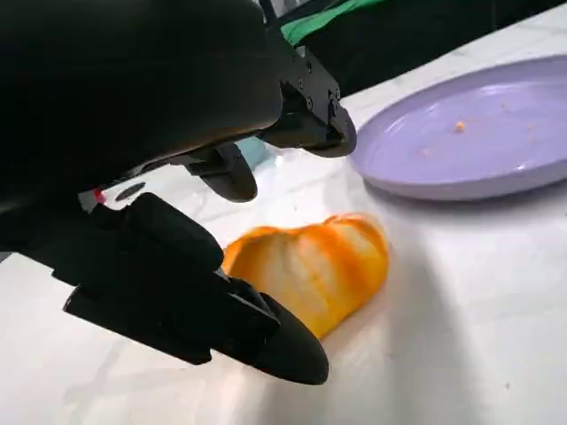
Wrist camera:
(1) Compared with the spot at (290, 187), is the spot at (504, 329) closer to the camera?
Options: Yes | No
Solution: Yes
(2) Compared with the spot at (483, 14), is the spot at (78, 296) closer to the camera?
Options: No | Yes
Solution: Yes
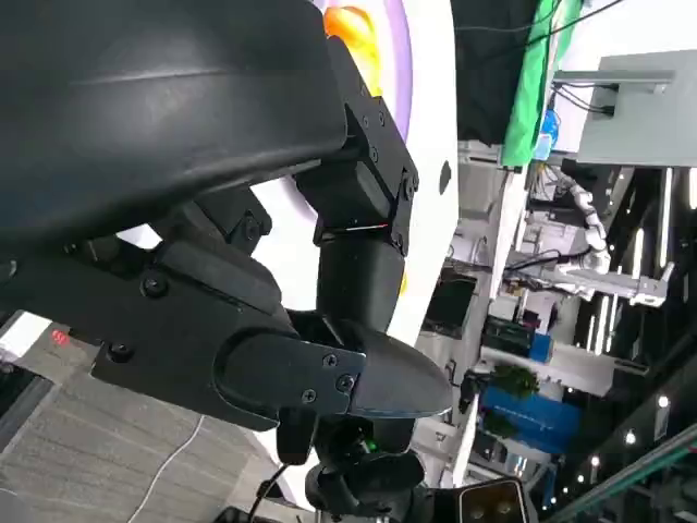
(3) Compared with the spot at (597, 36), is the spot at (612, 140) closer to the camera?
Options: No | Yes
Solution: Yes
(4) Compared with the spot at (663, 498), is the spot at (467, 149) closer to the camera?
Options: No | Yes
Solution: Yes
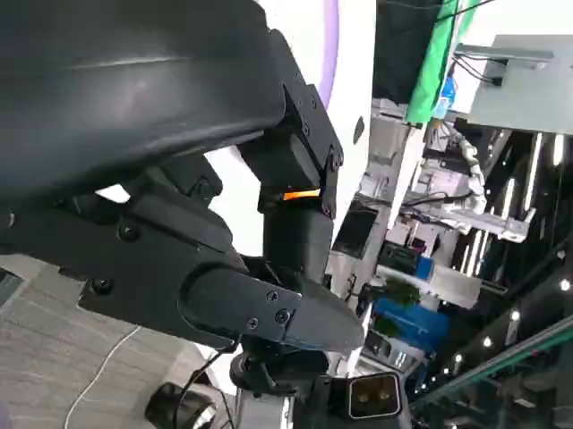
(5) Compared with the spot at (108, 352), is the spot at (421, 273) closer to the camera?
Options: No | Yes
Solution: No
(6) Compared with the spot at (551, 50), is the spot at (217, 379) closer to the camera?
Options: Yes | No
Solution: Yes
